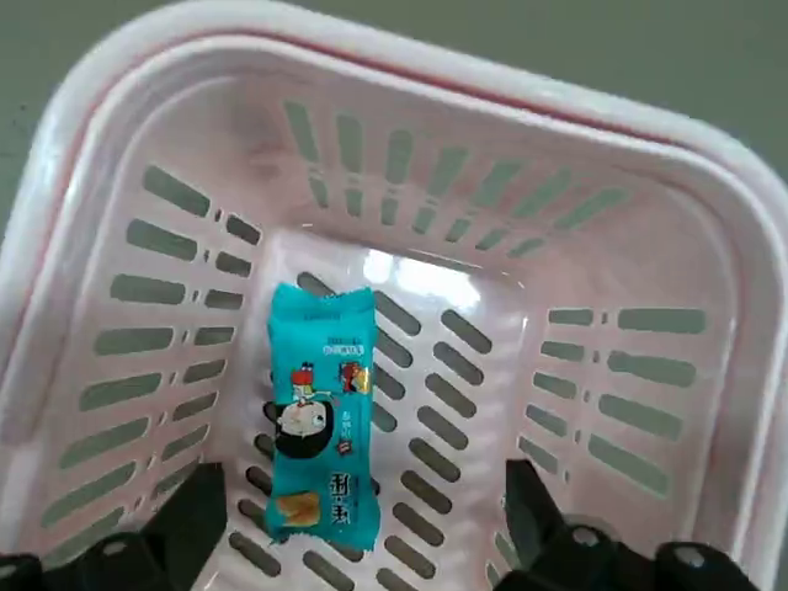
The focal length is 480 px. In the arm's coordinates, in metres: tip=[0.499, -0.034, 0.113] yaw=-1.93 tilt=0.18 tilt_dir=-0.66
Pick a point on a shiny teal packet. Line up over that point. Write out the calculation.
Shiny teal packet: pixel (324, 406)
Going straight down, the gripper lands at: (370, 419)
Error right in the picture: about -0.022 m
Error up in the picture: about 0.007 m
Picture right, in the arm's axes = (cos(yaw), sin(yaw)) = (cos(-1.93), sin(-1.93)) = (-0.352, -0.936)
Picture up, in the arm's axes = (-sin(yaw), cos(yaw)) = (0.936, -0.352)
Move = error right * picture right + error up * picture up = -0.022 * (-0.352, -0.936) + 0.007 * (0.936, -0.352) = (0.014, 0.018) m
Goal = tip + move = (0.499, -0.034) + (0.014, 0.018) = (0.513, -0.016) m
Length of the move = sqrt(0.014^2 + 0.018^2) = 0.023 m
Already lined up (within 0.02 m)? 0.023 >= 0.02, so no
